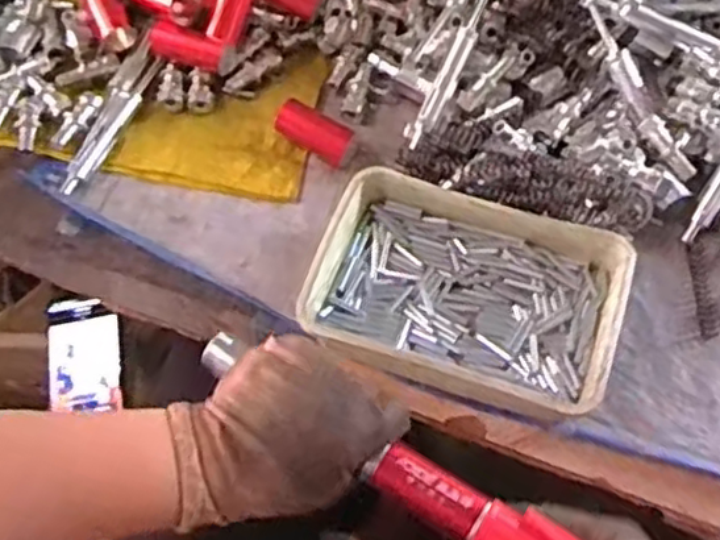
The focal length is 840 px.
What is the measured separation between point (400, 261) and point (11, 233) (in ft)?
0.96

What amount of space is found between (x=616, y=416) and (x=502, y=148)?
0.21m

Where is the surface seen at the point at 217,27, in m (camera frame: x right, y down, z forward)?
(-0.114, -0.195, 0.671)

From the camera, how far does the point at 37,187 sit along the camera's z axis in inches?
25.24

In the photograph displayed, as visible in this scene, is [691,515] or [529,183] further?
[529,183]

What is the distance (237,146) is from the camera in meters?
0.67

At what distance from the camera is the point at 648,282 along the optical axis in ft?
1.96

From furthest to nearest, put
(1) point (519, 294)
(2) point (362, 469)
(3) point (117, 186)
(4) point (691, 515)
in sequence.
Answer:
(3) point (117, 186), (1) point (519, 294), (4) point (691, 515), (2) point (362, 469)

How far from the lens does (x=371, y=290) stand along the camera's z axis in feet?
1.93

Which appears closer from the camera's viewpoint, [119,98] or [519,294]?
[519,294]

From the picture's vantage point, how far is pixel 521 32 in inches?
27.13

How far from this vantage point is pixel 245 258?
0.61 meters

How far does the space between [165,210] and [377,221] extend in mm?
163

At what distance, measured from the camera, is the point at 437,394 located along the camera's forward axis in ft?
1.84

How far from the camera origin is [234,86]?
69.3 centimetres

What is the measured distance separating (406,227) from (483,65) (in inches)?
5.95

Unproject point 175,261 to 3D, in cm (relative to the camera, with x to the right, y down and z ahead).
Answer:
(-13.6, -0.6, 61.9)

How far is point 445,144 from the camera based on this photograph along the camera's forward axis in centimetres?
64.5

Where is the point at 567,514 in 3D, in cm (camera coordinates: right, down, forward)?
(11.5, 13.5, 46.3)

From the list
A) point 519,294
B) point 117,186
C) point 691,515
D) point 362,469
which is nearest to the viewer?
point 362,469

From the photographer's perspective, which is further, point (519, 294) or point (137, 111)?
point (137, 111)

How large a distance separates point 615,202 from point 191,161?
32.3cm

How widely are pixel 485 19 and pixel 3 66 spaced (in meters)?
0.40
